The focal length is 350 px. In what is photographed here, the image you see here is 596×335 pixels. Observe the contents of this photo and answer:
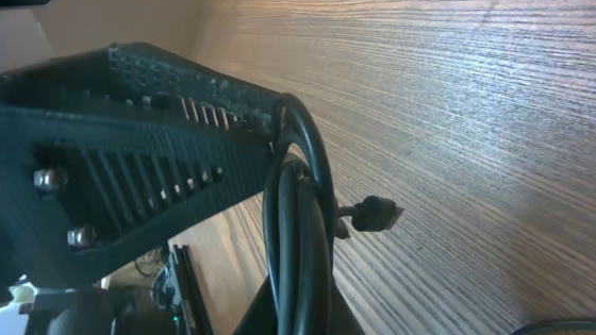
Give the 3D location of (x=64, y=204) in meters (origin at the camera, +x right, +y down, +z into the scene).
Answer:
(-0.067, 0.011, 0.099)

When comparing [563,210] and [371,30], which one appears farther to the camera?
[371,30]

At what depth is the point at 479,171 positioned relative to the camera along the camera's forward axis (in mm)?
163

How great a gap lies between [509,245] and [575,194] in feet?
0.106

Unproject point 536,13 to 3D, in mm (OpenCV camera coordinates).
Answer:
(109, -71, 154)

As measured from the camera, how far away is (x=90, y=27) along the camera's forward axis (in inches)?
27.36

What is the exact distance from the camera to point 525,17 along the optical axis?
0.158 m

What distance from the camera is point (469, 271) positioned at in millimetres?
159

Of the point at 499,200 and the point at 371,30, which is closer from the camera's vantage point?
the point at 499,200

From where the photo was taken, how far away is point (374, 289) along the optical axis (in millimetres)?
205

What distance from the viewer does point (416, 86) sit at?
0.673 ft

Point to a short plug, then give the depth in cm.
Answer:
(375, 215), 13.0 cm

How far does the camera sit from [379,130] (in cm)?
22.5

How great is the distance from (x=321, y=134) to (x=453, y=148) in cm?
12.0

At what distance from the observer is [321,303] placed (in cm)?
6.7

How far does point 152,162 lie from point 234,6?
521 millimetres

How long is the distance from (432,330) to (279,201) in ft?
0.430

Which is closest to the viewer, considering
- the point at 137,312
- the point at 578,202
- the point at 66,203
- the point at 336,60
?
the point at 66,203
